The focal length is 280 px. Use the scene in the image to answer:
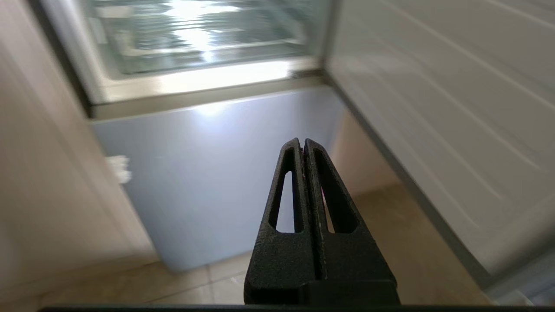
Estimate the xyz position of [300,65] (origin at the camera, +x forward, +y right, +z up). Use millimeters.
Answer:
(742, 56, 234)

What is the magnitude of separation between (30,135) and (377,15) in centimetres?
78.2

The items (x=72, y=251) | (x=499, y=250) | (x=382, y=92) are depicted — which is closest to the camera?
(x=499, y=250)

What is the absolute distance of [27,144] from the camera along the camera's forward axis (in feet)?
2.121

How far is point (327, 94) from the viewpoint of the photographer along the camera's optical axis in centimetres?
75.5

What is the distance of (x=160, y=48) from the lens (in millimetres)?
600

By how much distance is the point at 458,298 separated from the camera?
112.9cm

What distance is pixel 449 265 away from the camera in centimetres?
122.9

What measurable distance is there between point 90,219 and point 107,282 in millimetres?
381

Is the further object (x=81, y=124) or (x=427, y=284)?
(x=427, y=284)

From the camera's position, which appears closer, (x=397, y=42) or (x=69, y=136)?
(x=397, y=42)

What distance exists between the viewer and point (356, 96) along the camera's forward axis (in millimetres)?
612

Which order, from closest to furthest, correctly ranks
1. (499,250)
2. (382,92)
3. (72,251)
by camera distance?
(499,250) < (382,92) < (72,251)

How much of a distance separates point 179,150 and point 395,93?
1.672 ft

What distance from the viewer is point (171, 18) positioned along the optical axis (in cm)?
56.7

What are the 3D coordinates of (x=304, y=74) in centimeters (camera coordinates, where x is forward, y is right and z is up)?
(75.9, 6.9, 21.5)

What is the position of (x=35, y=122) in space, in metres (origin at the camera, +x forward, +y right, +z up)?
(0.618, -0.540, 0.069)

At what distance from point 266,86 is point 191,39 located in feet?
0.669

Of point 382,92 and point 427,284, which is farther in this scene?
point 427,284

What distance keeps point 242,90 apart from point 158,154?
0.260 metres

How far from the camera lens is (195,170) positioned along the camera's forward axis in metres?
0.769

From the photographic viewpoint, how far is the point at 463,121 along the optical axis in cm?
37.6

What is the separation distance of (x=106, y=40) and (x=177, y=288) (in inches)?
36.75
